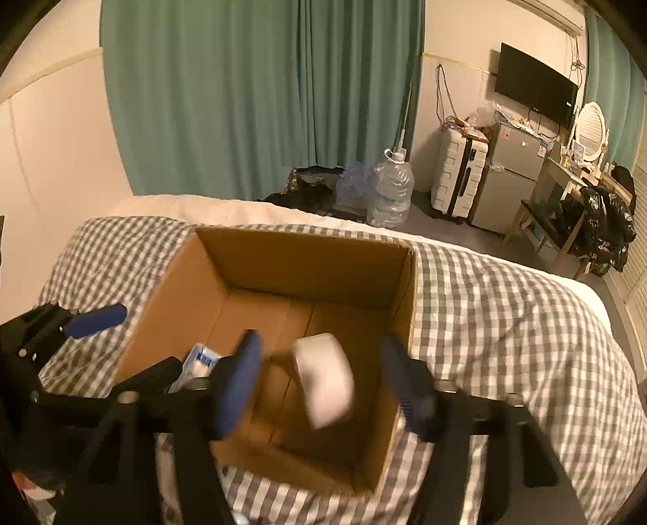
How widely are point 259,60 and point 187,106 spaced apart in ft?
2.086

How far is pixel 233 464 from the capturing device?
12.4 cm

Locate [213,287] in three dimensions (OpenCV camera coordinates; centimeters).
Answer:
(-13.2, 2.9, 28.2)

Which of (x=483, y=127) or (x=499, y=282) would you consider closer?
(x=499, y=282)

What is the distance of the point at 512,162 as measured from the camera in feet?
3.941

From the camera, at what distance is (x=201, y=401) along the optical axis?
0.219 ft

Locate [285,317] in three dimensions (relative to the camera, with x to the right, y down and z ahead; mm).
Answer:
(-44, 63, 286)

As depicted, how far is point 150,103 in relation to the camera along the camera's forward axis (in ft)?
2.063

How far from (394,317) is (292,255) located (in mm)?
113

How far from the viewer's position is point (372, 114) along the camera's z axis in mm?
1733

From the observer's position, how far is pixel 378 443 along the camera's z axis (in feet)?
0.432

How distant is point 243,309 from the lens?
0.298 meters

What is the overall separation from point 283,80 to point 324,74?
367 millimetres

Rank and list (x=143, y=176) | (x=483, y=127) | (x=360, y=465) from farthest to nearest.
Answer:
(x=483, y=127) → (x=143, y=176) → (x=360, y=465)

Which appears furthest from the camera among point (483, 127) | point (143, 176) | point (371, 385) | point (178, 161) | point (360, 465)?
point (483, 127)

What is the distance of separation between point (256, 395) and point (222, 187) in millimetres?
1226

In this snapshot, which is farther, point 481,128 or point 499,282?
point 481,128

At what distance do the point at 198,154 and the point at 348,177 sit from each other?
3.438 ft

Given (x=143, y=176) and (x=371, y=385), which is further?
(x=143, y=176)

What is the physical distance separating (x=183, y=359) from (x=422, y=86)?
6.753 ft

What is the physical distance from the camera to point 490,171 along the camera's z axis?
1.298m

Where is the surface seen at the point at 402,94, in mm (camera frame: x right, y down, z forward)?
(615, -1316, 1584)

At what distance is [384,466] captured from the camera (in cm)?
10.2
